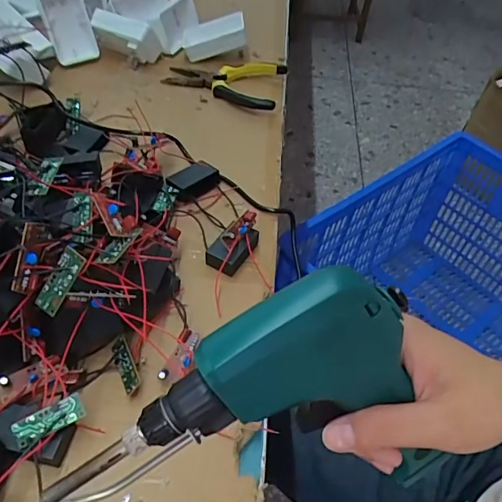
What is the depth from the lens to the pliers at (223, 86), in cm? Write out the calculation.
Opposite edges: (170, 70), (287, 70)
True size across the line of sight: about 15.2 cm
Apparent size = 287 - 170 = 117 px
Focal length: about 470 px
Depth = focal length * true size / apparent size = 470 * 15.2 / 117 = 61.1 cm
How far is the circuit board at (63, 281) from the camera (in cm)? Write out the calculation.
Opposite edges: (77, 251), (42, 311)
True size across the line of sight: about 4.4 cm
Apparent size = sqrt((77 - 42)^2 + (311 - 251)^2) = 69 px
Depth = focal length * true size / apparent size = 470 * 4.4 / 69 = 30.0 cm
